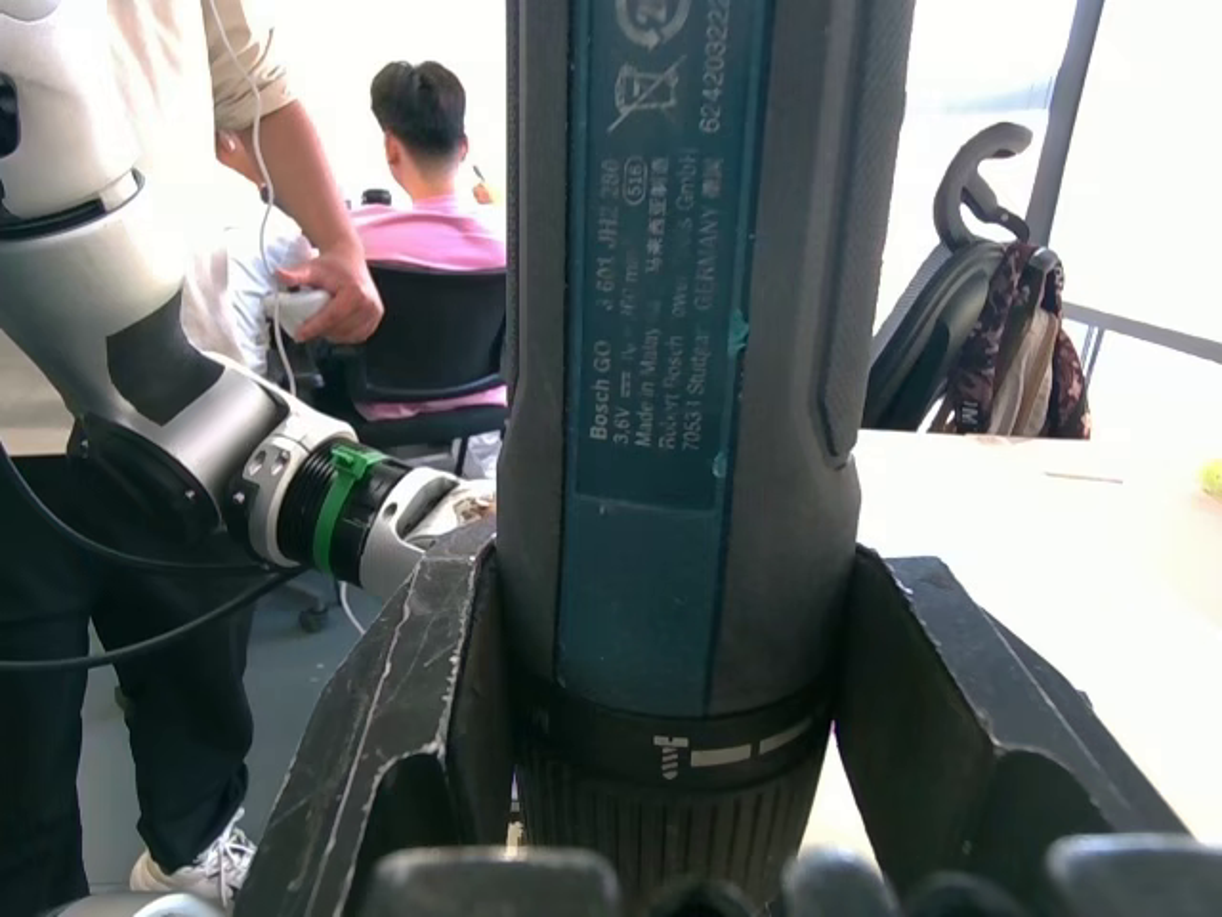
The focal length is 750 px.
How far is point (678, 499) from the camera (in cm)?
6.8
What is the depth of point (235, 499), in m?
0.29
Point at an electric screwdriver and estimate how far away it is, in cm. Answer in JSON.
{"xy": [701, 144], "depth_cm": 6.0}
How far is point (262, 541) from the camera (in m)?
0.30
